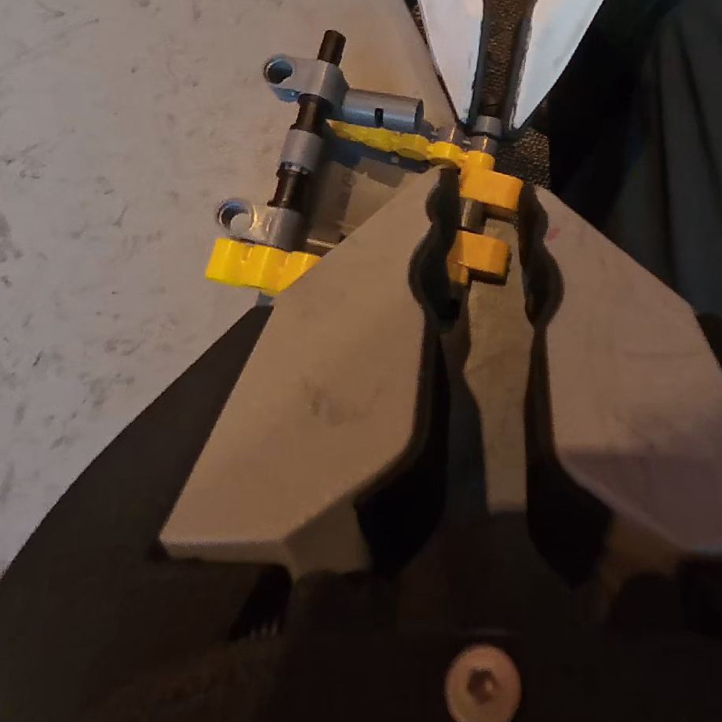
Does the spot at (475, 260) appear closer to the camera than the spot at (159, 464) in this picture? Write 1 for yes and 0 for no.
0

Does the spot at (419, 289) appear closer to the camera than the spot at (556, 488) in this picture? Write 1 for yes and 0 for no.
0

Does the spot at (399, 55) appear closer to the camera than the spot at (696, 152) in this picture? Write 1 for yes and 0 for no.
1

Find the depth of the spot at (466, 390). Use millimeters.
146 millimeters

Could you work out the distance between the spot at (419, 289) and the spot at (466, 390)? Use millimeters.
49 millimeters

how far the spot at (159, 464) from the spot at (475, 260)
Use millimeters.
81 millimeters

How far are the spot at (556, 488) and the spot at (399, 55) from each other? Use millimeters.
124 millimeters

